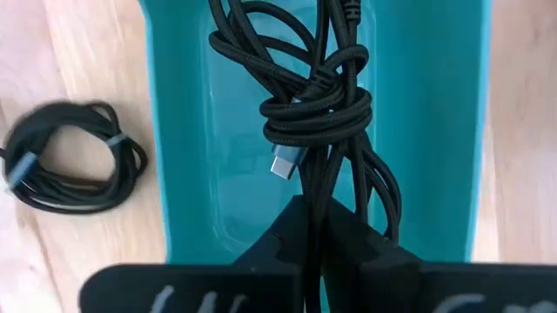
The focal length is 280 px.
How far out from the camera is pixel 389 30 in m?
0.166

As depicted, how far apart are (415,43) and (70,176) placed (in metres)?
0.230

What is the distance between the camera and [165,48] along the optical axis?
139mm

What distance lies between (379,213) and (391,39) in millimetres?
107

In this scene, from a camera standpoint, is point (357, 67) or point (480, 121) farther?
point (480, 121)

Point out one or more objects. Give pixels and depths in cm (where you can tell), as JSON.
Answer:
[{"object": "bin walls", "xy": [178, 130], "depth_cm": 15.3}, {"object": "elongated black USB-C cable", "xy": [318, 108]}]

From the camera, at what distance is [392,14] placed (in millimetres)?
162

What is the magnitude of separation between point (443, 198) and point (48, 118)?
0.230m

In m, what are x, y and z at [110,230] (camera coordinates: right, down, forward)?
(-0.118, 0.050, 0.196)

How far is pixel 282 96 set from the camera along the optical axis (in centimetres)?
9.2

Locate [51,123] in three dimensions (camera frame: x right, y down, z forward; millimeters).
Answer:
(-140, -22, 172)

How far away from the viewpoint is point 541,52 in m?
0.177

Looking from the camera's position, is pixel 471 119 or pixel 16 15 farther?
pixel 16 15

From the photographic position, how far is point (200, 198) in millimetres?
176

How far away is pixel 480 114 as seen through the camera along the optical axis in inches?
4.50

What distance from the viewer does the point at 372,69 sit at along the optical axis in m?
0.177

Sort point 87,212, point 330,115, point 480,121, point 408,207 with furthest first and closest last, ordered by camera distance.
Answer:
point 87,212 > point 408,207 > point 480,121 > point 330,115

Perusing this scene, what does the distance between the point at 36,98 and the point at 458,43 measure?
24.4 centimetres
